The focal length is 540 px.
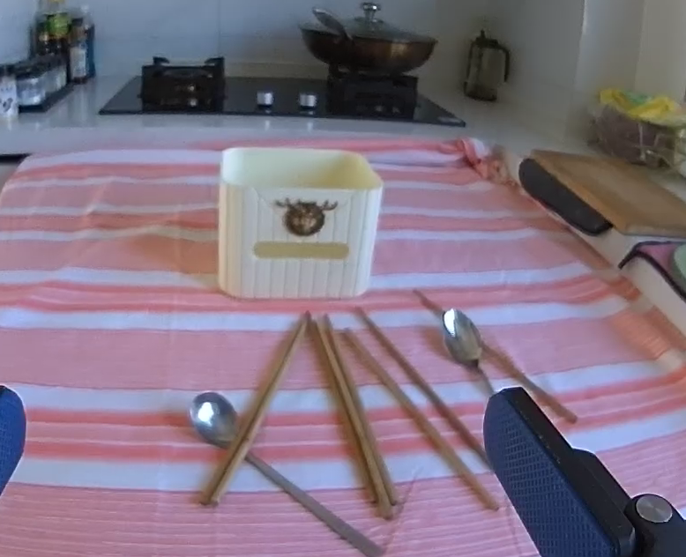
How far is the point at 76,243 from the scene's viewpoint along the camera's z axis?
0.61 m

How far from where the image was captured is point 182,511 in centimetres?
32.5

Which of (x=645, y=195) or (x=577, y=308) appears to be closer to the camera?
(x=577, y=308)

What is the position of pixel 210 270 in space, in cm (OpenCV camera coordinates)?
(-14.8, -0.9, 59.8)

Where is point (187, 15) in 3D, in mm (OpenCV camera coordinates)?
(-405, -714, 1309)

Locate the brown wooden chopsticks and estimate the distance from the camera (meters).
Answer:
(351, 412), 0.429 meters

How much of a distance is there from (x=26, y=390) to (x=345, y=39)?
36.70 inches

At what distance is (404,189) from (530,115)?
622 millimetres

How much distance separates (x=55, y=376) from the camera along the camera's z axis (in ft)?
1.35

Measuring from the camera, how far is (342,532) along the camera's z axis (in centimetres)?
33.0

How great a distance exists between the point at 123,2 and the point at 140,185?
0.80m

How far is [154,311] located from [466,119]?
0.91 m

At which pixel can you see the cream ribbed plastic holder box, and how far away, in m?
[300, 226], 0.526 m

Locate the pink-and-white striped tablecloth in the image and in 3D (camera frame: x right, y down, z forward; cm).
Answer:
(100, 323), at (-23.0, 4.6, 48.3)

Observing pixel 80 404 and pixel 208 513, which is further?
pixel 80 404

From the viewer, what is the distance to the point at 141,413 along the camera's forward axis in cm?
39.7

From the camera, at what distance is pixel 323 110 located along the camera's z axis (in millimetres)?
1084

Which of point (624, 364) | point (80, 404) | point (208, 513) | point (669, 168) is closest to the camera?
point (208, 513)

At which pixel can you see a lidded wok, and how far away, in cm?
(369,46), 106.7 cm

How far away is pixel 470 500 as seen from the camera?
1.190ft

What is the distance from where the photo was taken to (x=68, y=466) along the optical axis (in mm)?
336
